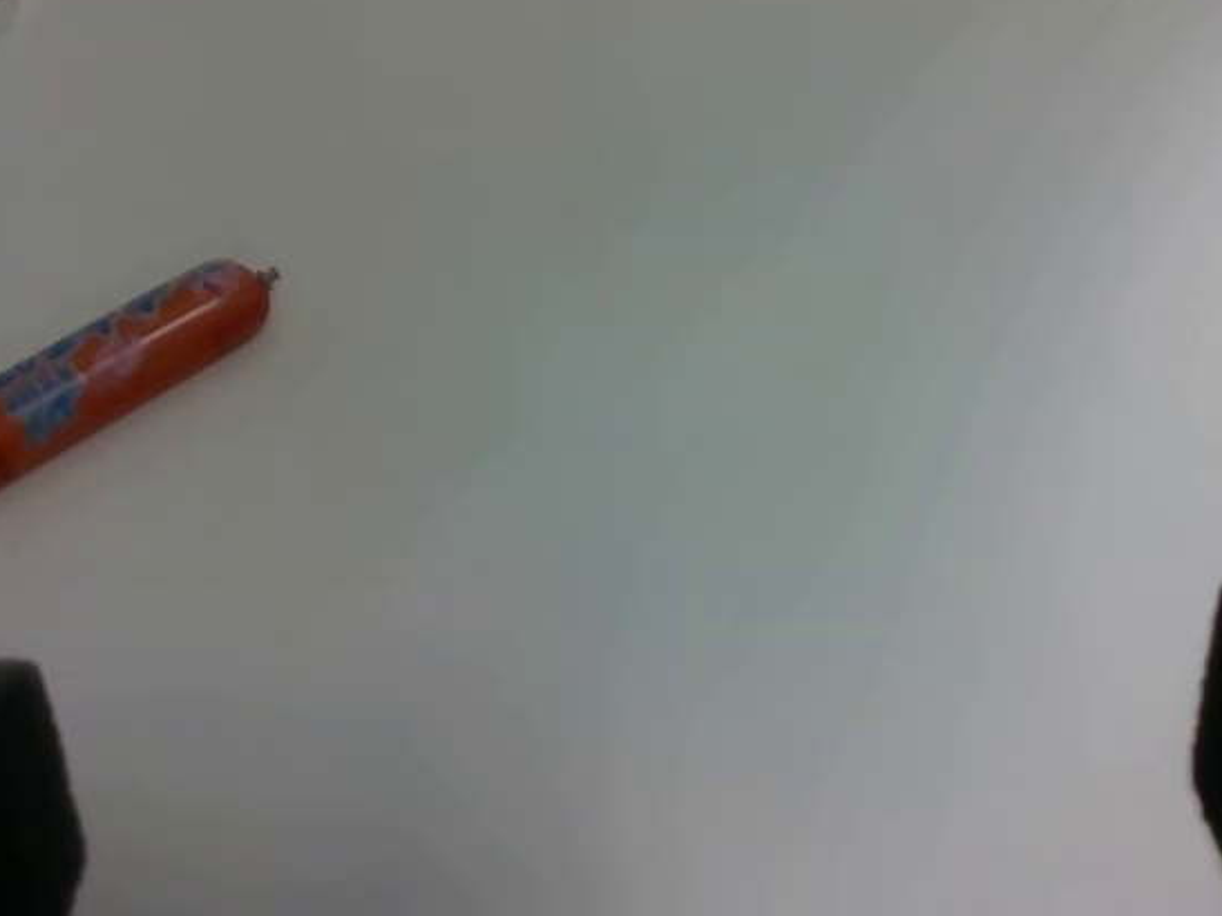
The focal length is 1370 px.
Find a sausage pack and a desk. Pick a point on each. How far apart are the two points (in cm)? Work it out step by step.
Sausage pack: at (121, 369), depth ≈ 43.1 cm
Desk: at (838, 405), depth ≈ 45.0 cm
Offset across the image ≈ 22.6 cm
Depth offset = 45.0 - 43.1 = 1.9 cm
Straight-line distance = √(offset across the image² + depth offset²) = √(22.6² + 1.9²) = 22.7 cm
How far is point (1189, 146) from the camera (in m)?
0.516
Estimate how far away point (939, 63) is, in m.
0.539
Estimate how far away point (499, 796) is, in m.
0.378
